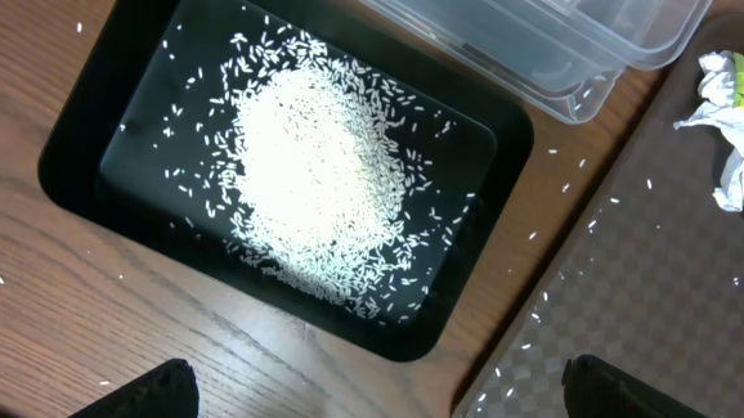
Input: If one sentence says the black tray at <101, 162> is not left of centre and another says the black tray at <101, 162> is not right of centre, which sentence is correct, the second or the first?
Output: the second
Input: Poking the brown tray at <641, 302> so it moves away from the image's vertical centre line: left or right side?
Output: left
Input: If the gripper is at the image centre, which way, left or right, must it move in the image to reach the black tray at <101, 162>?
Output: left
